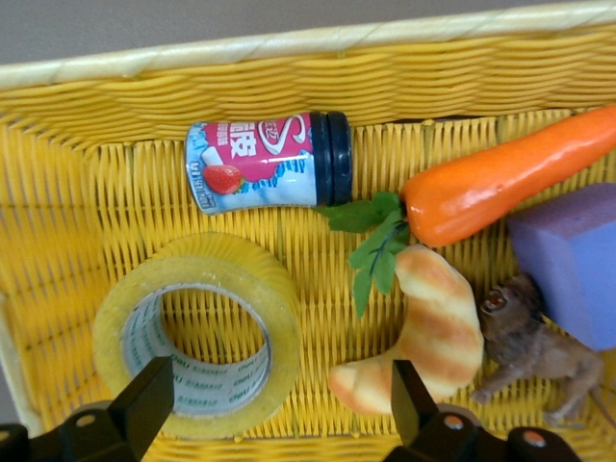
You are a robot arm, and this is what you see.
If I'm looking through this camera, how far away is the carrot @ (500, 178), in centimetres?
About 19.0 centimetres.

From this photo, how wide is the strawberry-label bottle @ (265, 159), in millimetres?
Best guess: 41 millimetres.

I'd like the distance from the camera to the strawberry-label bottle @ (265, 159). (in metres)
About 0.176 metres.

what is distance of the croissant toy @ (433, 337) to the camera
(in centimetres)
The depth is 21.7 centimetres.

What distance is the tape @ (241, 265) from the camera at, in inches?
It's 7.7 inches away.

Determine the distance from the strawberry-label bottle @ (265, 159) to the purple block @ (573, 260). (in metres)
The distance is about 0.153 metres.

